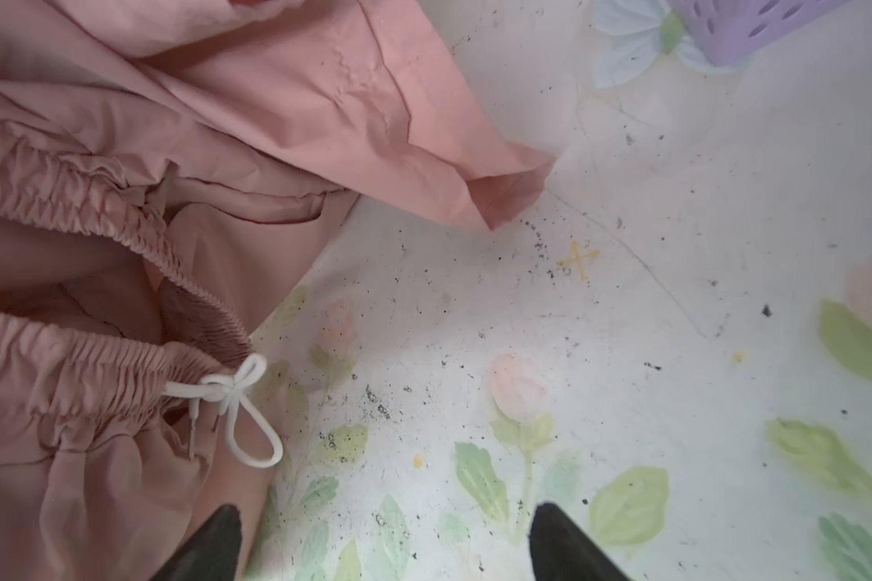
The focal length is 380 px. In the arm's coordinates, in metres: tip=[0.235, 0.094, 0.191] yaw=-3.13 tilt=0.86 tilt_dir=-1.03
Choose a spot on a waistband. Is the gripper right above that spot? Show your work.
Waistband: at (26, 181)
Where the gripper would land: (526, 449)
Gap right in the image ≈ -0.135 m
Gap up in the image ≈ 0.106 m
Image right, in the arm's axes = (cos(yaw), sin(yaw)) = (cos(-3.13), sin(-3.13)) = (-1.000, -0.012)
Image up, in the arm's axes = (-sin(yaw), cos(yaw)) = (0.012, -1.000)
Move = gap right · image right + gap up · image up = -0.135 · (-1.000, -0.012) + 0.106 · (0.012, -1.000) = (0.136, -0.104) m
Target = tip + move = (0.235, 0.094) + (0.136, -0.104) = (0.371, -0.010) m
Distance to move = √(0.136² + (-0.104)²) = 0.171 m
Lined up (within 0.02 m)? 0.171 ≥ 0.02, so no
